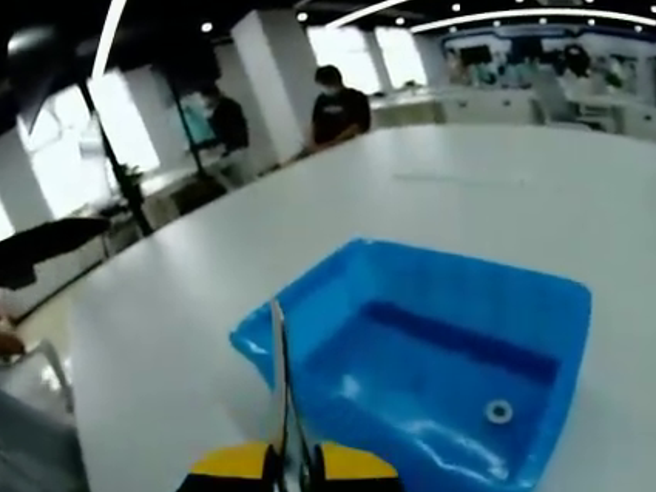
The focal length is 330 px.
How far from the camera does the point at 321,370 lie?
8.00 inches

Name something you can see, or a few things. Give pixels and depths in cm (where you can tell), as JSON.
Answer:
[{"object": "blue square plastic container", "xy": [411, 369], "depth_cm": 18.4}, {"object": "thin metal tweezers", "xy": [283, 369]}]

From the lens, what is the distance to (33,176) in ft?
8.480

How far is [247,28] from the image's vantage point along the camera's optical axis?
337.5cm

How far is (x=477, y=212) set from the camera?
365 mm

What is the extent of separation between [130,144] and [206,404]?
13.662 ft

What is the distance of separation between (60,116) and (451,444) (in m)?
4.416

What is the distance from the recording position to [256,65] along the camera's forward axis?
365.6 centimetres

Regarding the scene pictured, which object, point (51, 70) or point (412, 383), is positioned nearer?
point (412, 383)

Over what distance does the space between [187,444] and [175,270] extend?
1.081ft

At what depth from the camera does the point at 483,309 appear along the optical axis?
186 mm

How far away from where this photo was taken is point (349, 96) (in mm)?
2234

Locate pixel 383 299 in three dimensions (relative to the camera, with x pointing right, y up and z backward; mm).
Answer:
(43, -40, -244)

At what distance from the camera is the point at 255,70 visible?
146.41 inches

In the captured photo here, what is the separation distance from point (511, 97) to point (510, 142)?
1.888 metres

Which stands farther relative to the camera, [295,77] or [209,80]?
[295,77]

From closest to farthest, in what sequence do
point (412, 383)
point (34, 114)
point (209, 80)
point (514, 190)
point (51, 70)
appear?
1. point (412, 383)
2. point (514, 190)
3. point (51, 70)
4. point (34, 114)
5. point (209, 80)

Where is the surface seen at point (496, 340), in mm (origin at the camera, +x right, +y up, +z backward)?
(108, -56, -181)
